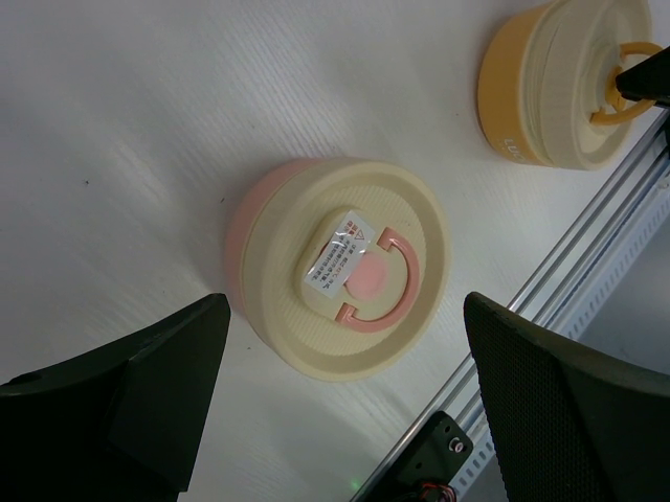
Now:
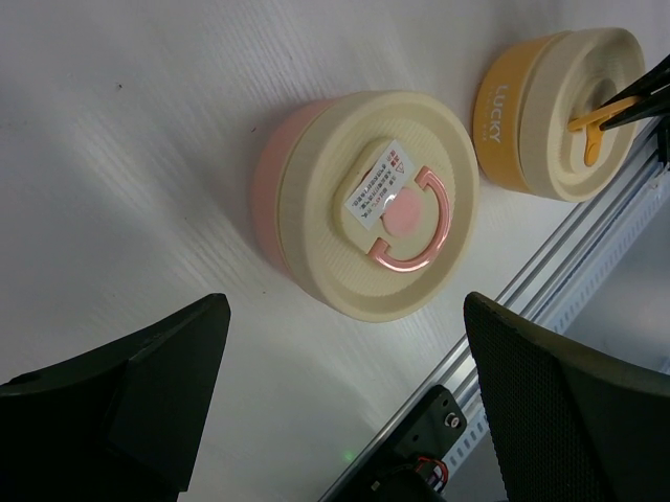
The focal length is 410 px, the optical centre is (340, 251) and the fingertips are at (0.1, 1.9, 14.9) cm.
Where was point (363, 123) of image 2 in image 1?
[318, 200]
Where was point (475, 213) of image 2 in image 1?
[449, 261]
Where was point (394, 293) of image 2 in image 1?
[367, 349]
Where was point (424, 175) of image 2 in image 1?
[387, 236]
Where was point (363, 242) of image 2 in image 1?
[328, 309]
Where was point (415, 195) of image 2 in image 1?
[379, 257]
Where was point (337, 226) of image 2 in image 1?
[300, 298]
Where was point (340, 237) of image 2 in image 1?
[305, 307]
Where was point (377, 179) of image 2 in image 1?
[335, 251]
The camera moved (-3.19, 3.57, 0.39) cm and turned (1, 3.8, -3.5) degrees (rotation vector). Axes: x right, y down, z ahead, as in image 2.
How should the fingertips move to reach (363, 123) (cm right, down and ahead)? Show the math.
Match in image 1: (318, 200)
Lens distortion: small
Without the rotation = (318, 200) rotated by (-1, -3.8, 3.5) degrees = (294, 205)
Shift in y = 205 − 123 = 82 px
Pixels from centre = 205 − 251 = -46 px
Depth = (focal length × move down − pixels from centre × move ahead) ÷ shift = (410 × 3.57 − (-46) × 0.39) ÷ 82 = (1463.7 − (-17.94)) ÷ 82 = 1481.64 ÷ 82 = 18.1 cm
Right of the camera = (x − centre x) × depth ÷ focal length = (363 − 340) × 18.1 ÷ 410 = 1.0 cm
Down from the camera = (y − centre y) × depth ÷ focal length = (123 − 251) × 18.1 ÷ 410 = -5.7 cm
From the fingertips = (right, down, depth) − fingertips = (1.0, -5.7, 18.1) − (0.1, 1.9, 14.9) = (0.9, -7.6, 3.2) cm
Is that point where the fingertips would close? no
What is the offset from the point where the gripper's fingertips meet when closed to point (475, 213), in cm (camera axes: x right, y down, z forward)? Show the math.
Match in image 1: (449, 261)
Lens distortion: small
Without the rotation = (449, 261) rotated by (-1, -3.8, 3.5) degrees = (419, 274)
Shift in y = 274 − 213 = 61 px
Pixels from centre = 274 − 251 = 23 px
Depth = (focal length × move down − pixels from centre × move ahead) ÷ shift = (410 × 3.57 − 23 × 0.39) ÷ 61 = (1463.7 − 8.97) ÷ 61 = 1454.73 ÷ 61 = 23.8 cm
Right of the camera = (x − centre x) × depth ÷ focal length = (475 − 340) × 23.8 ÷ 410 = 7.8 cm
Down from the camera = (y − centre y) × depth ÷ focal length = (213 − 251) × 23.8 ÷ 410 = -2.2 cm
From the fingertips = (right, down, depth) − fingertips = (7.8, -2.2, 23.8) − (0.1, 1.9, 14.9) = (7.7, -4.1, 8.9) cm
Is that point where the fingertips would close? no
